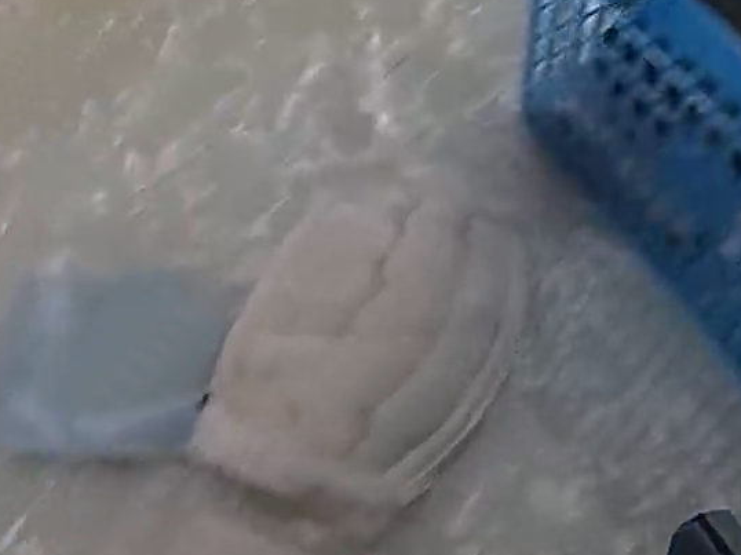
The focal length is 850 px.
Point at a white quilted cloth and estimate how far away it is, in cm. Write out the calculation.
Pixel: (371, 344)
Edges: (258, 285), (481, 414)
Apparent size = √((481 − 258)² + (414 − 285)²) = 258 px
Physical size ≈ 9.1 cm
Depth = focal length × physical size / apparent size = 850 × 9.1 / 258 = 30.0 cm
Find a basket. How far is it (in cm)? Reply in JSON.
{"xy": [646, 97], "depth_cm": 27.5}
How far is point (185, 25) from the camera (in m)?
0.42
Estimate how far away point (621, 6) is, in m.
0.26
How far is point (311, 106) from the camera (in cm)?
38.2
